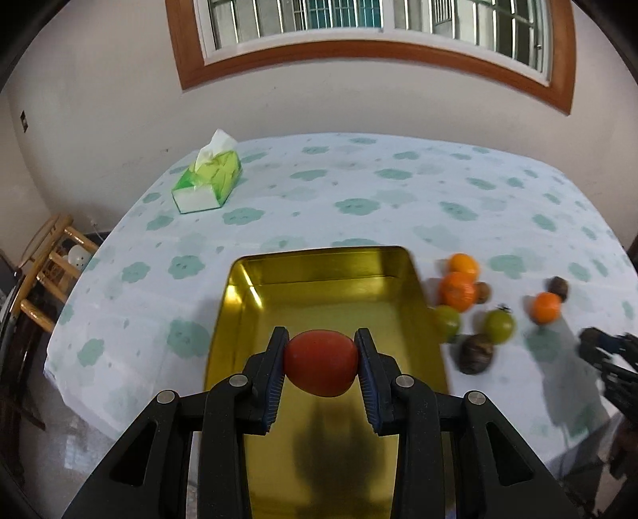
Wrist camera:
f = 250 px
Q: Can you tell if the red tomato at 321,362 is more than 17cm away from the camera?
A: No.
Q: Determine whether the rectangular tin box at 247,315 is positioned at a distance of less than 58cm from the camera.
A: Yes.
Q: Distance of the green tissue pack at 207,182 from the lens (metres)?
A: Roughly 0.359m.
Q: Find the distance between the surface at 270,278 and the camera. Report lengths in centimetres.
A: Roughly 25.5cm.
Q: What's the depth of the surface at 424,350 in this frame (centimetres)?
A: Roughly 18.9cm.
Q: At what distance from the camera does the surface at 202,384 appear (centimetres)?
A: Roughly 19.9cm.
